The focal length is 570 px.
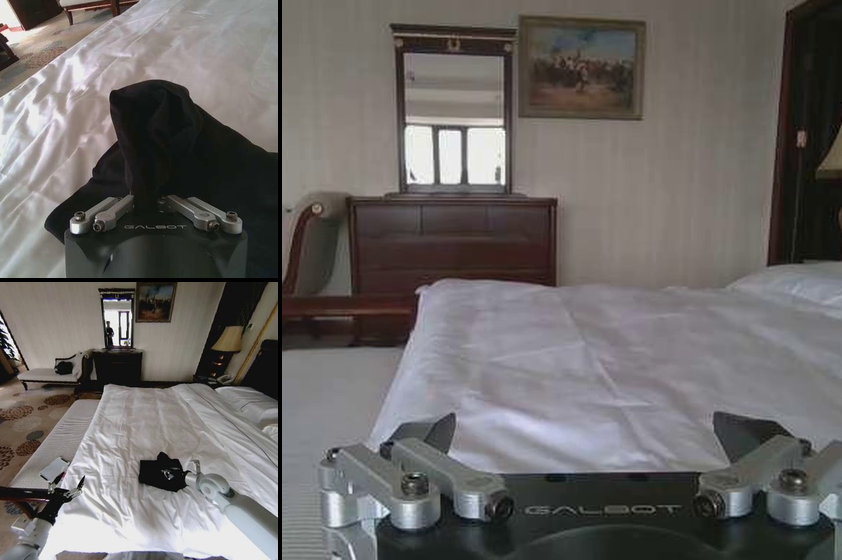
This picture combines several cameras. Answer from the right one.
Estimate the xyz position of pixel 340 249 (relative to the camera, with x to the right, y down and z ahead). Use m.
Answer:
(-1.322, -0.179, 3.375)

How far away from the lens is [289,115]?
3.36 m

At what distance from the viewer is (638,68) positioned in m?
3.64

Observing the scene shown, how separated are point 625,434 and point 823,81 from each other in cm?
369.1

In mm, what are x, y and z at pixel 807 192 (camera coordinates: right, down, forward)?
(1617, -575, 3761)

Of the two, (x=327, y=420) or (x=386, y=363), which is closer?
(x=327, y=420)

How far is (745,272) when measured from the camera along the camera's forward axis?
395.1cm

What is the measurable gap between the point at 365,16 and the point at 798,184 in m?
2.88

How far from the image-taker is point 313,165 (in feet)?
11.21

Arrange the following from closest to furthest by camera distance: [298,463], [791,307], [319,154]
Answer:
[298,463] < [791,307] < [319,154]

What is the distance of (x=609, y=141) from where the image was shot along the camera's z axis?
3.68 m

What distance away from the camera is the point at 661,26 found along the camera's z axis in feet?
11.92

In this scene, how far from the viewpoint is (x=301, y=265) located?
284.5 cm

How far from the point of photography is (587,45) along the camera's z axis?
140.35 inches

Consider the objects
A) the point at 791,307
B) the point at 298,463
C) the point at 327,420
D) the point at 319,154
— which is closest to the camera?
the point at 298,463

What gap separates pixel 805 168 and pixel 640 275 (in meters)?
1.28

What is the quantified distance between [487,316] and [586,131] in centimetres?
260.7

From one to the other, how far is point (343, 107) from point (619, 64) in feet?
5.63

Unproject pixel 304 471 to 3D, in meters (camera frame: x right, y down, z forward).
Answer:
(-0.421, 0.313, 0.913)

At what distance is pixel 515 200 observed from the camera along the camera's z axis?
3.17 meters

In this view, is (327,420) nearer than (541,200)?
Yes

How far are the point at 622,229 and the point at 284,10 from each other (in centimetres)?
239.8

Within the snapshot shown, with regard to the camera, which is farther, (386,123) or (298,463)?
(386,123)
